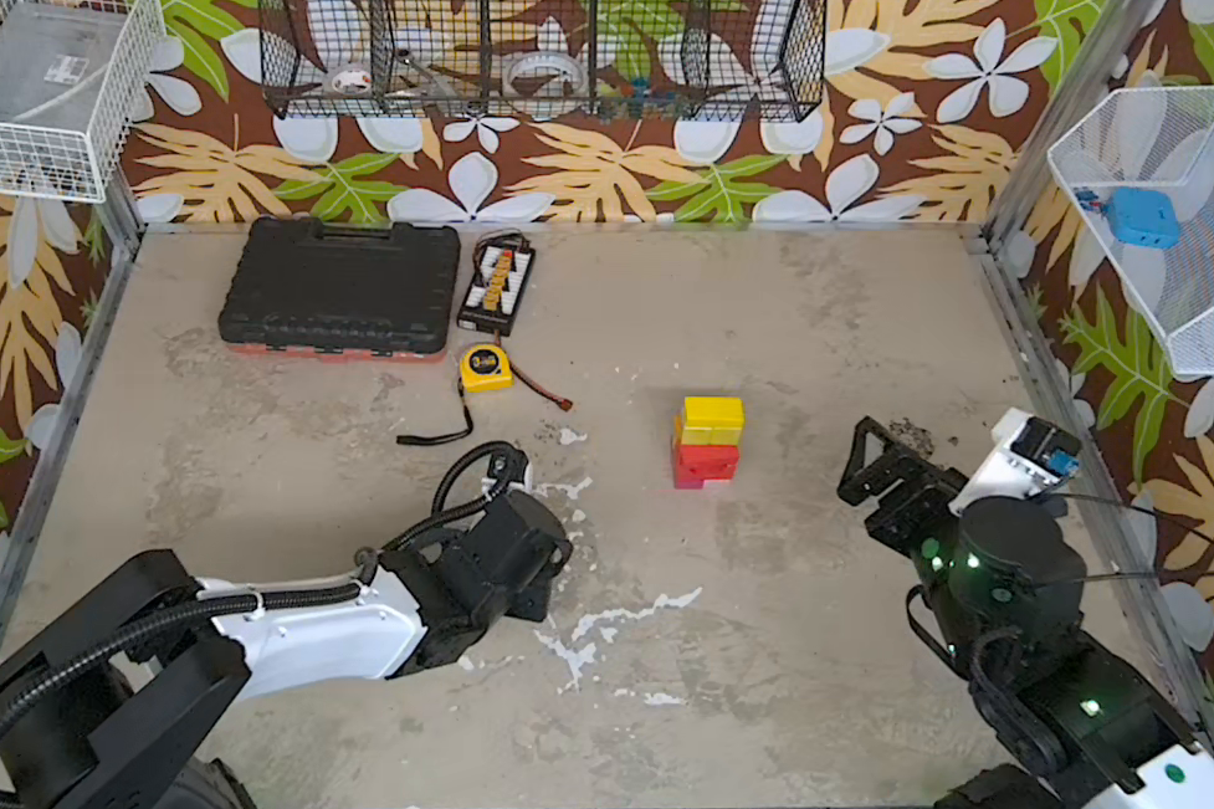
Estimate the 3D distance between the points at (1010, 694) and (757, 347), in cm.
58.1
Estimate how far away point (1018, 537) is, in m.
0.557
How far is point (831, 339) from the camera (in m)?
1.115
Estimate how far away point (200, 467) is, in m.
1.005
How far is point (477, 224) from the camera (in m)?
1.269
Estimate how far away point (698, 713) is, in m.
0.841
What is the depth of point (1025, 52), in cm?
105.8
